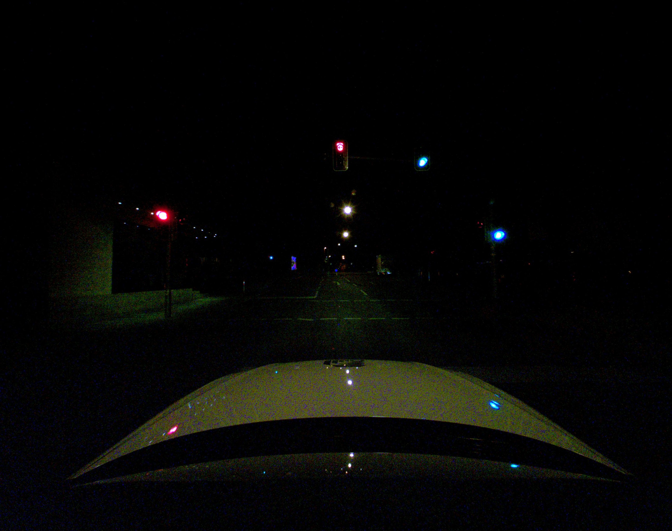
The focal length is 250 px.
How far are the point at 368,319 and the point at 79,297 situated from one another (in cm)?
753

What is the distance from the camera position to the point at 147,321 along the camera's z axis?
6.93m

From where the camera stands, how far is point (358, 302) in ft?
35.2

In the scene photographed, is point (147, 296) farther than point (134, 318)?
Yes

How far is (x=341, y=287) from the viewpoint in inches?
698

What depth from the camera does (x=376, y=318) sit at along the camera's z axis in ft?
23.7

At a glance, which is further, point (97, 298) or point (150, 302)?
point (150, 302)

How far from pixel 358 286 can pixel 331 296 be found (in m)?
6.70

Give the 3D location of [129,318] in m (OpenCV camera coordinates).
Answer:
(-6.19, 1.57, 7.38)

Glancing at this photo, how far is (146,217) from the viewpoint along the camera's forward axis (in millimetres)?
8289

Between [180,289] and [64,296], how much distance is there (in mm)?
4293

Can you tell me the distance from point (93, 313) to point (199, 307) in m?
2.96

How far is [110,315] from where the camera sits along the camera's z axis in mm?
7270

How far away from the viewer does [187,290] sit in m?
10.8

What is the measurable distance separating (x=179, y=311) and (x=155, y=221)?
3.29m

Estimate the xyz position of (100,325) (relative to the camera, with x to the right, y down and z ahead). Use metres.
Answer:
(-6.22, 1.57, 6.51)

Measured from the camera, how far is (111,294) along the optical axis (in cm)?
729

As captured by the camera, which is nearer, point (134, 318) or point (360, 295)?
point (134, 318)

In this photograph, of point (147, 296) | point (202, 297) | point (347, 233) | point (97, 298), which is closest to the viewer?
point (97, 298)

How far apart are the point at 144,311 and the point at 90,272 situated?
2.15 meters

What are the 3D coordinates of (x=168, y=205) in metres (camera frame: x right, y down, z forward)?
(-6.36, -2.11, 9.28)

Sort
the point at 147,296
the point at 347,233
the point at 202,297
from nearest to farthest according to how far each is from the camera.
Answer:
the point at 147,296, the point at 202,297, the point at 347,233

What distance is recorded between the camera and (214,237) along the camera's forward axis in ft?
40.1
